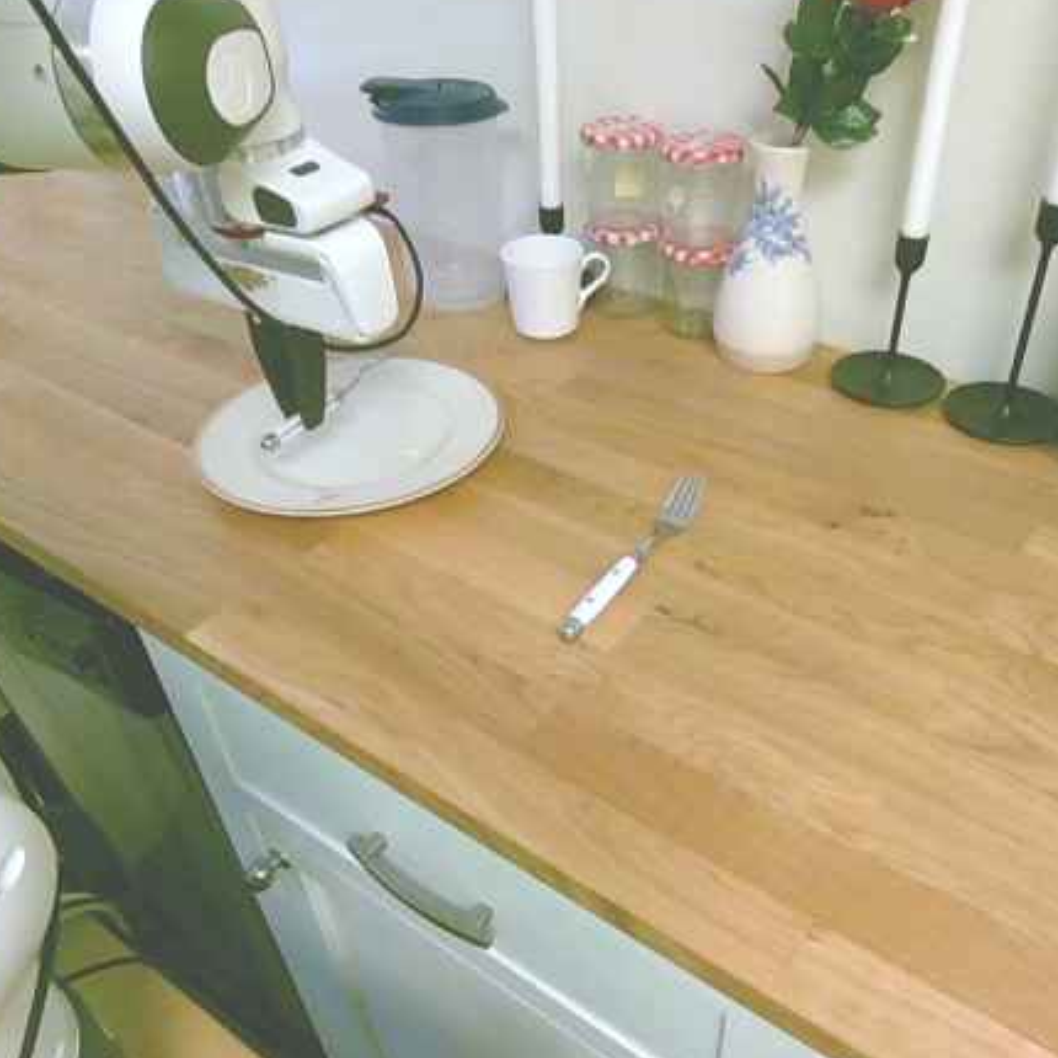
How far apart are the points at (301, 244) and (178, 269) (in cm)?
15.5
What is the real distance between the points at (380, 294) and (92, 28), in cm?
21.4
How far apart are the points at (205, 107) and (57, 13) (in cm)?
7.7
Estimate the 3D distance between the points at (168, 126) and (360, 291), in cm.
15.6
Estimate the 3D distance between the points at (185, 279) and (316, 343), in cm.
10.6
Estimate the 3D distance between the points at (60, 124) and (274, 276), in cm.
17.1
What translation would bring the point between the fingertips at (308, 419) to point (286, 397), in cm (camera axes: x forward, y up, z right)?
-2.0, 1.4, -1.0
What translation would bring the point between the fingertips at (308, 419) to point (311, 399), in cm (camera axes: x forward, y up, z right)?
-2.4, 1.2, 1.0
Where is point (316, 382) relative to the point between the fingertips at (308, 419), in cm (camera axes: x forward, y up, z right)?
-2.8, 2.4, 1.5
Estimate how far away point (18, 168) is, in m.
0.53
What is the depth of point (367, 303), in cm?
64.0
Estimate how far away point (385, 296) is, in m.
0.65
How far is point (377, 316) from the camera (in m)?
0.65
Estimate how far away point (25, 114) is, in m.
0.49
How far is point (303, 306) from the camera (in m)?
0.66
